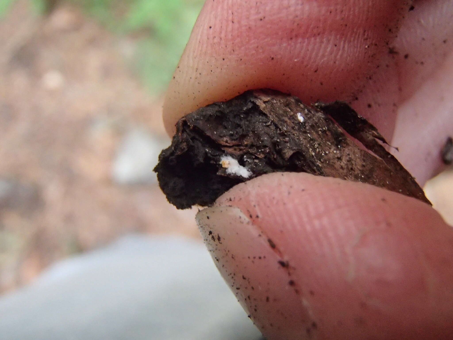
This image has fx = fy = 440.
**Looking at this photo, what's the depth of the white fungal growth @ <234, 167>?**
Looking through the camera, the white fungal growth @ <234, 167> is about 4.3 cm away.

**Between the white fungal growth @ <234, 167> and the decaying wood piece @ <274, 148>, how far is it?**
The straight-line distance between the decaying wood piece @ <274, 148> and the white fungal growth @ <234, 167> is 0.4 cm.

